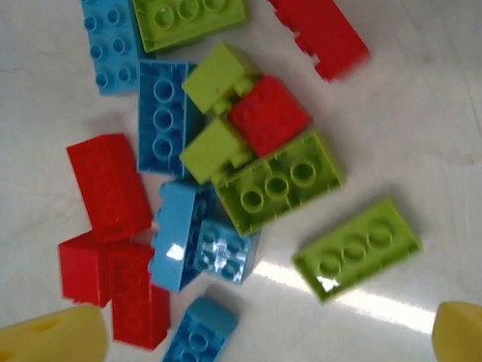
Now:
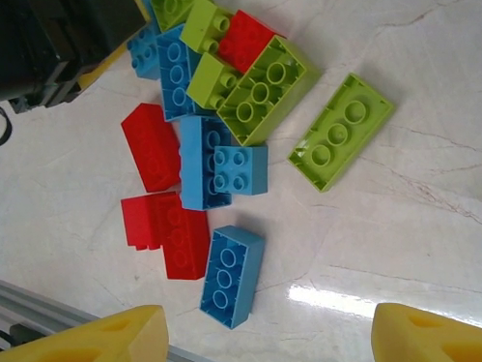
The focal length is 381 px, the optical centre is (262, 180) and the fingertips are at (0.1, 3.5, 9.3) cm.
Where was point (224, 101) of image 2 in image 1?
[228, 180]
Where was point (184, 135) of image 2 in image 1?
[168, 205]
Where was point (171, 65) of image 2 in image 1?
[157, 105]
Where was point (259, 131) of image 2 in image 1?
[266, 226]
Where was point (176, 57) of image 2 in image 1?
[166, 98]
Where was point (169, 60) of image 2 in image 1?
[155, 97]
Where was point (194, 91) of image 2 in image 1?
[192, 161]
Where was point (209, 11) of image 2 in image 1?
[231, 70]
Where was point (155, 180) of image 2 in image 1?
[112, 232]
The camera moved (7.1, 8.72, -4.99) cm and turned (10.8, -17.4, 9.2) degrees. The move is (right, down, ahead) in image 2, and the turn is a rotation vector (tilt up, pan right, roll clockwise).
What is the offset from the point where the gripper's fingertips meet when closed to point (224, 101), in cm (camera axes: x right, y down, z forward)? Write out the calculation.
Match in image 1: (228, 180)
Lens distortion: small
Without the rotation = (228, 180) rotated by (-10.8, 17.4, -9.2) degrees = (352, 250)
Parallax in y = 250 − 101 = 149 px
Pixels from centre = 250 − 180 = 70 px
Depth = (focal length × move down − pixels from centre × move ahead) ÷ parallax = (381 × 8.72 − 70 × (-4.99)) ÷ 149 = (3322.32 − (-349.3)) ÷ 149 = 3671.62 ÷ 149 = 24.6 cm
Right of the camera = (x − centre x) × depth ÷ focal length = (224 − 262) × 24.6 ÷ 381 = -2.5 cm
Down from the camera = (y − centre y) × depth ÷ focal length = (101 − 180) × 24.6 ÷ 381 = -5.1 cm
Offset = (right, down, depth) − fingertips = (-2.5, -5.1, 24.6) − (0.1, 3.5, 9.3) = (-2.6, -8.6, 15.3) cm
Between the fingers? no
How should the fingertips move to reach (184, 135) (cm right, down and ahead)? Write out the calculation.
Match in image 1: (168, 205)
Lens distortion: small
Without the rotation = (168, 205) rotated by (-10.8, 17.4, -9.2) degrees = (295, 283)
Parallax in y = 283 − 135 = 148 px
Pixels from centre = 283 − 180 = 103 px
Depth = (focal length × move down − pixels from centre × move ahead) ÷ parallax = (381 × 8.72 − 103 × (-4.99)) ÷ 148 = (3322.32 − (-513.97)) ÷ 148 = 3836.29 ÷ 148 = 25.9 cm
Right of the camera = (x − centre x) × depth ÷ focal length = (184 − 262) × 25.9 ÷ 381 = -5.3 cm
Down from the camera = (y − centre y) × depth ÷ focal length = (135 − 180) × 25.9 ÷ 381 = -3.1 cm
Offset = (right, down, depth) − fingertips = (-5.3, -3.1, 25.9) − (0.1, 3.5, 9.3) = (-5.4, -6.6, 16.6) cm
Between the fingers? no
